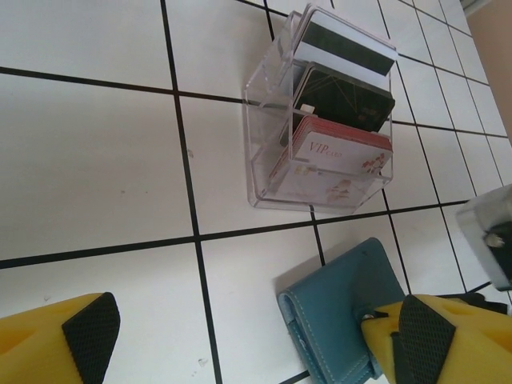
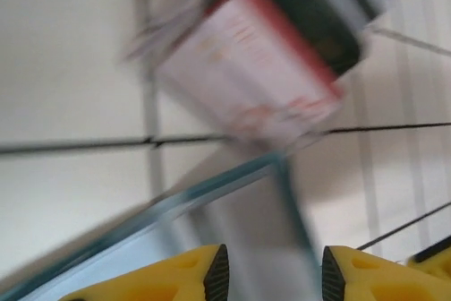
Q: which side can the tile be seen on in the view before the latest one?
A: left
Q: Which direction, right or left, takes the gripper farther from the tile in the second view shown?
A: right
